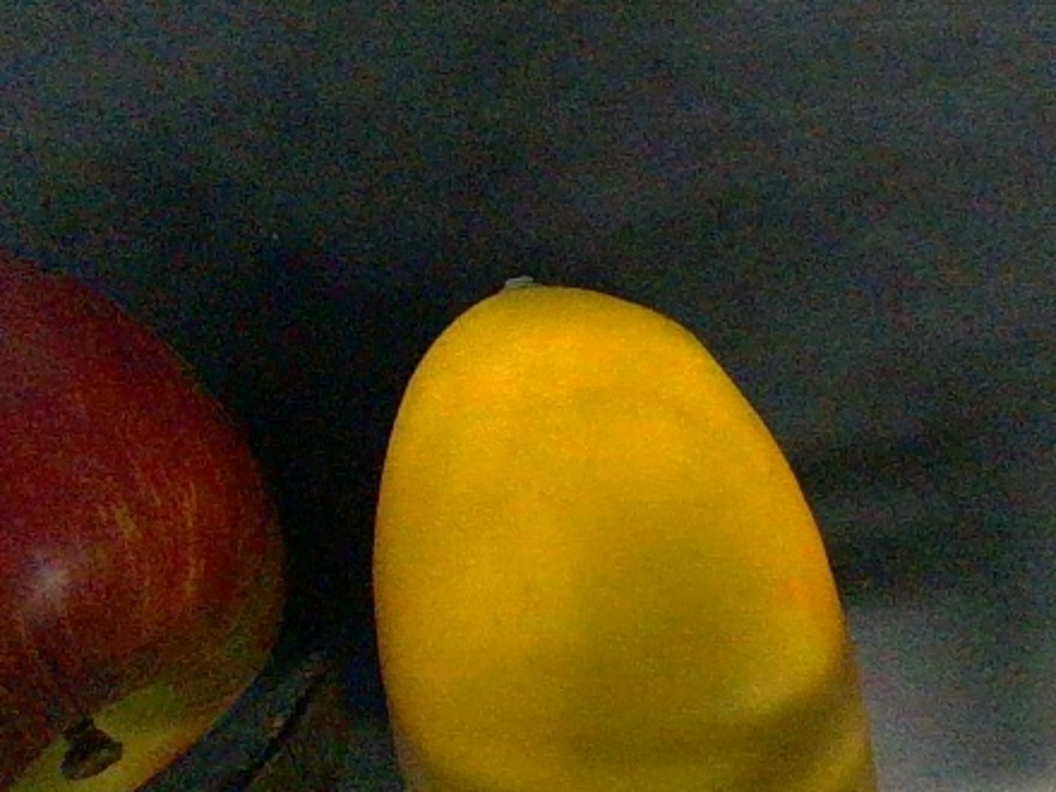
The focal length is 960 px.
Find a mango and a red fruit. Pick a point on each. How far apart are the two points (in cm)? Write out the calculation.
Mango: at (591, 574), depth ≈ 9.5 cm
Red fruit: at (37, 574), depth ≈ 9.3 cm
Offset across the image ≈ 5.4 cm
Depth offset = 9.5 - 9.3 = 0.2 cm
Distance = sqrt(offset across the image^2 + depth offset^2) = sqrt(5.4^2 + 0.2^2) = 5.4 cm
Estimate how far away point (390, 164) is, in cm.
15.3
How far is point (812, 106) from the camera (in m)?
0.147
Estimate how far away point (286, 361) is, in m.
0.153
